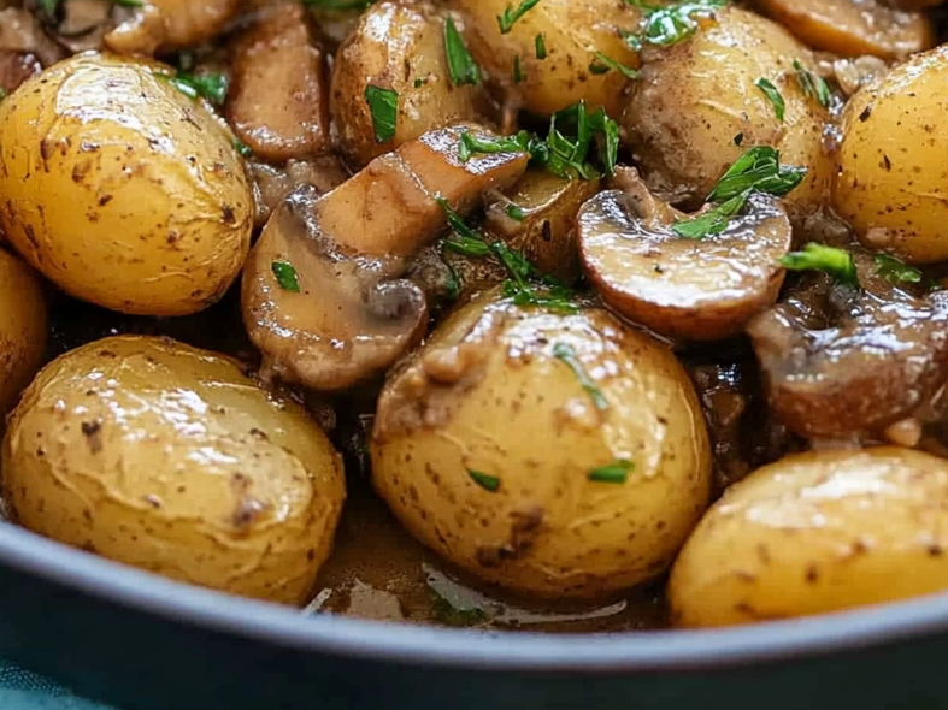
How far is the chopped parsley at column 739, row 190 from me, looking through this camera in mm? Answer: 325
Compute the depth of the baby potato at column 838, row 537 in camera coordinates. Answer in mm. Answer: 288
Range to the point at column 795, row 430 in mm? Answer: 307
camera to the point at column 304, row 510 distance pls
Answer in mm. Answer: 309
